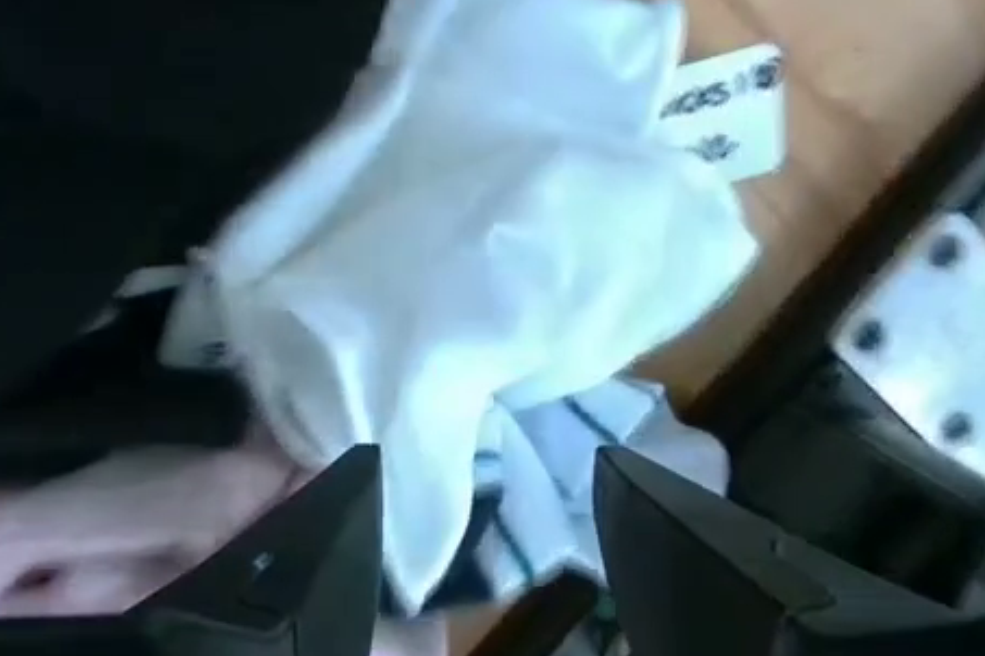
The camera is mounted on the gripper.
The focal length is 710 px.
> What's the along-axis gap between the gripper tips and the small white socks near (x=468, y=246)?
5.3cm
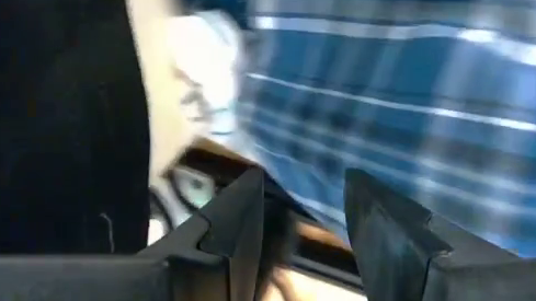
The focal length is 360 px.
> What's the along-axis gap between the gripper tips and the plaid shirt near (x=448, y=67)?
2.0cm
